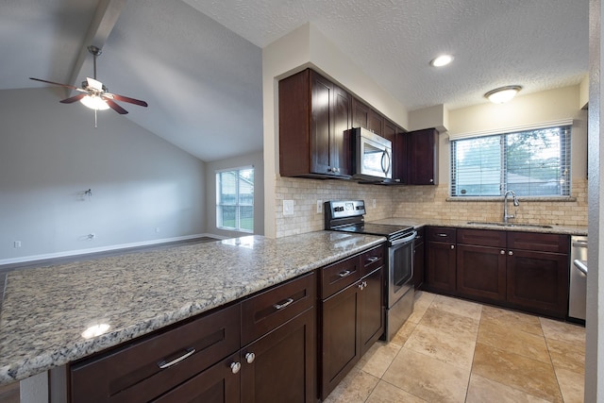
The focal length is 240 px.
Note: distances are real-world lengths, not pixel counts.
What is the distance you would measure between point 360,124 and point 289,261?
174 centimetres

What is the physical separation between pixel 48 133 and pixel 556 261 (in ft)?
28.8

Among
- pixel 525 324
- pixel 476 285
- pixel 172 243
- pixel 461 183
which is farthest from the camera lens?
pixel 172 243

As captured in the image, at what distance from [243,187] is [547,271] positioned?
6.26m

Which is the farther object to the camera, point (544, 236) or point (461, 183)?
point (461, 183)

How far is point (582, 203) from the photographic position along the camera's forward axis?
2.64 m

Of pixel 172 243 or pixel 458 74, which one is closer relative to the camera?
pixel 458 74

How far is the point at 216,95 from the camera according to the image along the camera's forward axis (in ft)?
13.7

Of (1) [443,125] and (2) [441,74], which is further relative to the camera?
(1) [443,125]

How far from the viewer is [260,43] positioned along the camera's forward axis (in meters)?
1.98

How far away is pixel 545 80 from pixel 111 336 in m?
4.03

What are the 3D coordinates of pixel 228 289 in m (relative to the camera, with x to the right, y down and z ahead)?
(-0.27, 0.32, 0.87)

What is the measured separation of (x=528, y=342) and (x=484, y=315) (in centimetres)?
46

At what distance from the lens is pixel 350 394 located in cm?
153

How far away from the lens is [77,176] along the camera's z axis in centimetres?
558

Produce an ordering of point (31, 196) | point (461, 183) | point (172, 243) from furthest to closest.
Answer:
point (172, 243)
point (31, 196)
point (461, 183)

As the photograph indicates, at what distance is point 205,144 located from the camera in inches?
259

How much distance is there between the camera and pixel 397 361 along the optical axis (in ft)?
5.99

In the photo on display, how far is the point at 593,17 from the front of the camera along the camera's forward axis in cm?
71

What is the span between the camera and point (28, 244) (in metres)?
4.99

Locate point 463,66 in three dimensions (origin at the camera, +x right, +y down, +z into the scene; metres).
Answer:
(1.57, -1.31, 2.32)

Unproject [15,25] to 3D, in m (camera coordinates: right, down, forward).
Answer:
(-3.62, -2.23, 3.03)

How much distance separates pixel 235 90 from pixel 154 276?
3.60 meters
